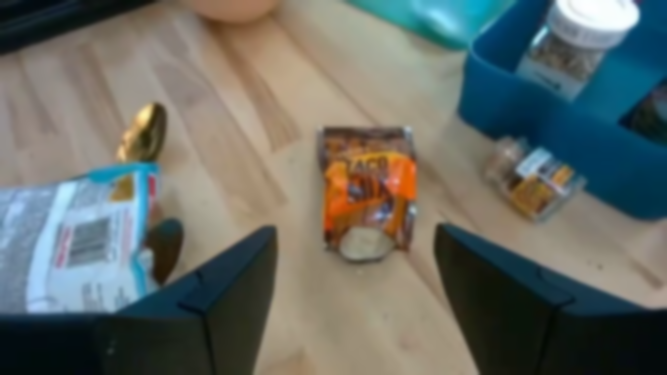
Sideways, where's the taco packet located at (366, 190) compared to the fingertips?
1.2 centimetres to the right
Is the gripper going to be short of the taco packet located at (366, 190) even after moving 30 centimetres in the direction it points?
No
